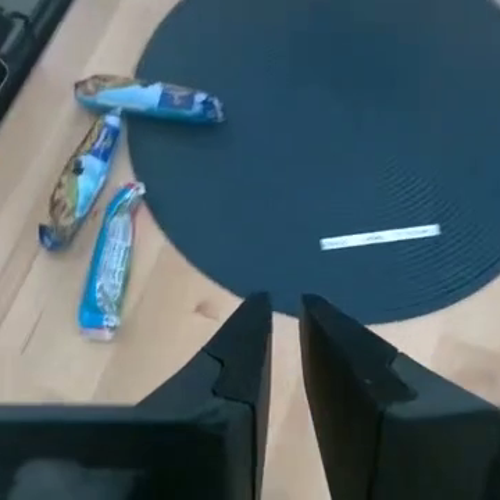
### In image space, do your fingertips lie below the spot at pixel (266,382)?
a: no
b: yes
a

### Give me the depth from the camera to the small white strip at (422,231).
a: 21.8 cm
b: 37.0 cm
b

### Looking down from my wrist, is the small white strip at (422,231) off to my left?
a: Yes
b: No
b

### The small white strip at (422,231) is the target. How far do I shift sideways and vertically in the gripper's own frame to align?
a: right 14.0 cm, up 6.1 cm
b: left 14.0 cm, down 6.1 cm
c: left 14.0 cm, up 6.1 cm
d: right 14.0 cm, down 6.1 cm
d

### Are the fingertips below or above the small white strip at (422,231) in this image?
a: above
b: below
b

